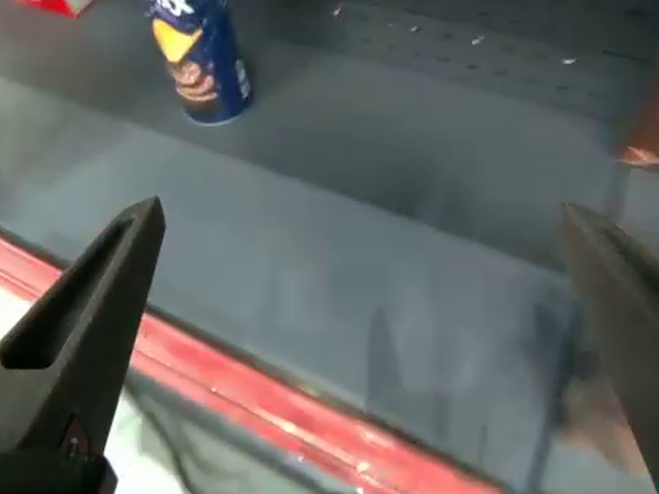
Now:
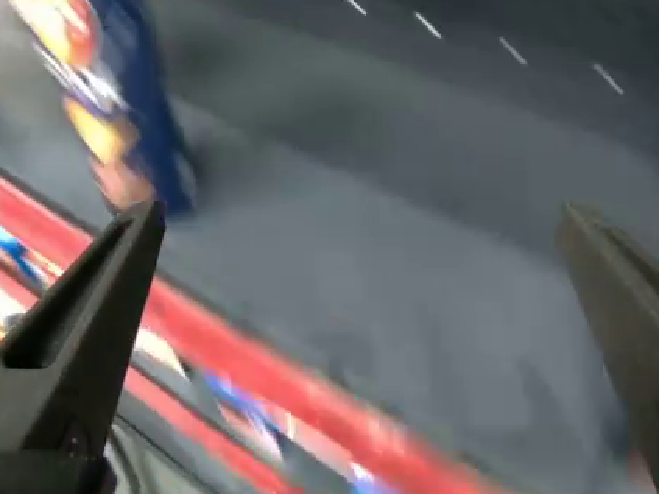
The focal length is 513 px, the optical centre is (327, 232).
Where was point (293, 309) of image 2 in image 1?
[287, 331]
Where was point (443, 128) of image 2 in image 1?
[420, 122]
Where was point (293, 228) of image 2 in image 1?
[281, 249]
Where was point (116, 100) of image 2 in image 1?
moved
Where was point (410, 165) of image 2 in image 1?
[389, 169]
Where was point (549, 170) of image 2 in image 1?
[526, 158]
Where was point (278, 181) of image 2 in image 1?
[262, 200]
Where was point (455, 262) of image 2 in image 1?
[435, 269]
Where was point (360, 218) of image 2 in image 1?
[343, 232]
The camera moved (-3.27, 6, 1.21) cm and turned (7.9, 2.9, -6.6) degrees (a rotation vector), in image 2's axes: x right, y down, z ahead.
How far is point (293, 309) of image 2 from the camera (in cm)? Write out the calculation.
Same point in image 1: (287, 331)
Lens distortion: small
Corrected for the turn = (287, 331) rotated by (-7.9, -2.9, 6.6) degrees = (243, 400)
Parallax in y = 400 - 309 = 91 px
Pixels from centre = 400 - 232 = 168 px
Depth = (focal length * move down - pixels from centre * move ahead) / parallax = (513 * 6 - 168 * 1.21) / 91 = (3078 - 203.28) / 91 = 2874.72 / 91 = 31.6 cm
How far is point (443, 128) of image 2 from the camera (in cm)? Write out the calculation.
Same point in image 1: (420, 122)
Lens distortion: small
Corrected for the turn = (420, 122) rotated by (-7.9, -2.9, 6.6) degrees = (400, 204)
Parallax in y = 204 - 128 = 76 px
Pixels from centre = 204 - 232 = -28 px
Depth = (focal length * move down - pixels from centre * move ahead) / parallax = (513 * 6 - (-28) * 1.21) / 76 = (3078 - (-33.88)) / 76 = 3111.88 / 76 = 40.9 cm
